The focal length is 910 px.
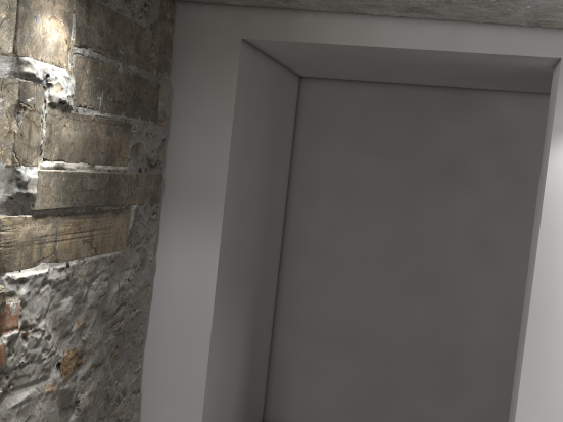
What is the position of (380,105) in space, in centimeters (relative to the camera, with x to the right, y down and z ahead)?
(55, -59, 507)

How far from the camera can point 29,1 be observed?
8.47ft

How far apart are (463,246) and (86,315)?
2.46 m

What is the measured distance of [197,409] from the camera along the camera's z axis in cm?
390

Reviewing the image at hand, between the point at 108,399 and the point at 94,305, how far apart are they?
50 cm

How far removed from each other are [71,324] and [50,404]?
11.1 inches

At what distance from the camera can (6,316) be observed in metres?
2.63

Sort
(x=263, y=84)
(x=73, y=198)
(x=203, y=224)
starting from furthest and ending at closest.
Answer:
(x=263, y=84) > (x=203, y=224) > (x=73, y=198)

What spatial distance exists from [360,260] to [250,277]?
0.85m

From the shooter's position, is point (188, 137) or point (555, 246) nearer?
point (555, 246)

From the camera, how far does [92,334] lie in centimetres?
328

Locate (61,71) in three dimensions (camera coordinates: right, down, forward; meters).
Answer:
(-0.69, -0.44, 2.83)

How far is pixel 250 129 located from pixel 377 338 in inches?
63.0

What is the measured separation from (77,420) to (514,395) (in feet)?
5.95

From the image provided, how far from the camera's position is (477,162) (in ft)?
16.3

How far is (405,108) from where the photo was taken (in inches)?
198

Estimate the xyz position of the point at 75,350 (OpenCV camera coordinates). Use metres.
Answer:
(-0.72, 0.49, 3.16)

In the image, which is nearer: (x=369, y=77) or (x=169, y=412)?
(x=169, y=412)

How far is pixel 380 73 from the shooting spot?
4623 millimetres

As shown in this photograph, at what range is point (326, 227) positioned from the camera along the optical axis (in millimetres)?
5145

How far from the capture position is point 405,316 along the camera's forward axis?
5.07 meters

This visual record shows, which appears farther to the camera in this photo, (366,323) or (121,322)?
(366,323)

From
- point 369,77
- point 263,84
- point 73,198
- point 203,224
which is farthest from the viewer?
point 369,77
